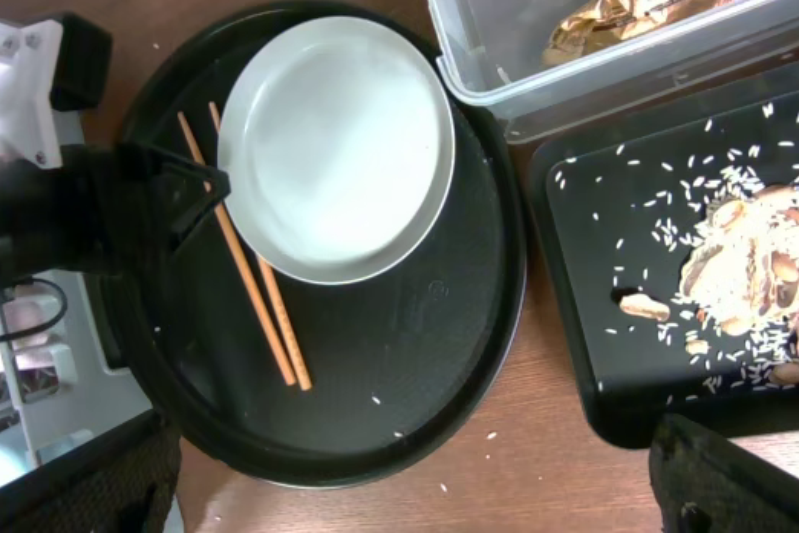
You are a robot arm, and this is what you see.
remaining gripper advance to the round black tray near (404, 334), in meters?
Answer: Roughly 0.234 meters
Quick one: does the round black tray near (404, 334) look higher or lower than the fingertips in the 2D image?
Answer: Higher
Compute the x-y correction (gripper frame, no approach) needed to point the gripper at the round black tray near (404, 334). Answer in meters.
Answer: 0.007 meters to the left, then 0.131 meters down
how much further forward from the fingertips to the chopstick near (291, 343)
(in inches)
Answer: Roughly 9.9 inches
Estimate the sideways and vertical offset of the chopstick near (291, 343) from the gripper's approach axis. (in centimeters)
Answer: 9.6 centimeters to the left, then 15.2 centimeters down
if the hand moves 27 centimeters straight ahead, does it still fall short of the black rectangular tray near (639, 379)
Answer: No
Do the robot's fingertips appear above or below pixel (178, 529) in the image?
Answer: Above
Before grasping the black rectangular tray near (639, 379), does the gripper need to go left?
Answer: No
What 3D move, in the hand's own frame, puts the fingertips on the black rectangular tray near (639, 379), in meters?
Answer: 0.144 meters to the right, then 0.132 meters down, then 0.184 meters forward
